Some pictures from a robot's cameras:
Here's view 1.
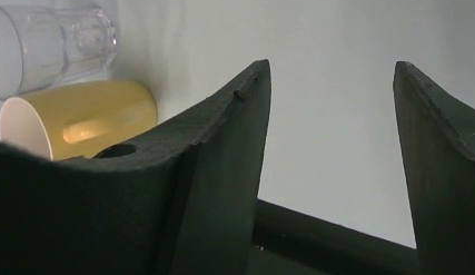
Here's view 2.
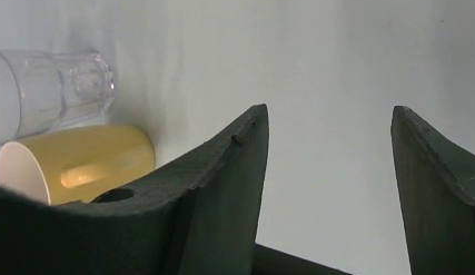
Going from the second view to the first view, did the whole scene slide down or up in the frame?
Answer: up
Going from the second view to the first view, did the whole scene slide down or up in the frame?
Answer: up
